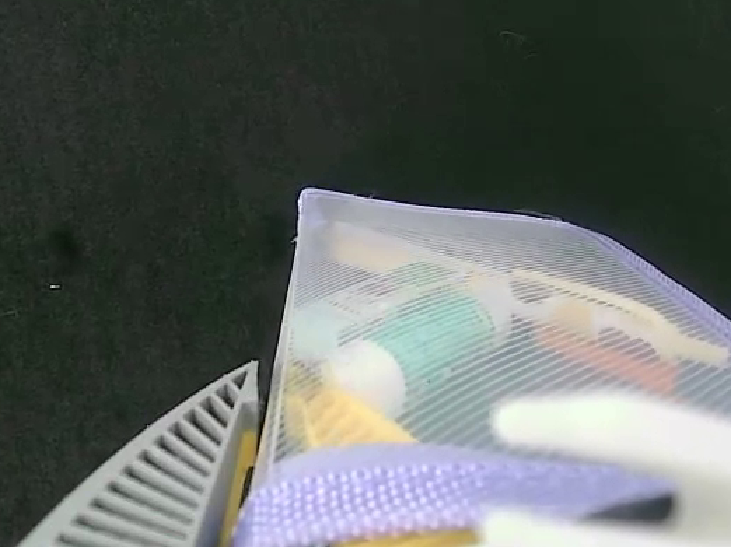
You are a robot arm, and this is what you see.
Depth of the point at (251, 312) from the viewer? 298 mm
Depth of the point at (212, 133) from the viewer? 308 mm
Give the depth of the point at (706, 276) relative to the camera. 311 mm
How far off is the point at (251, 312) from the point at (402, 49)? 151 mm
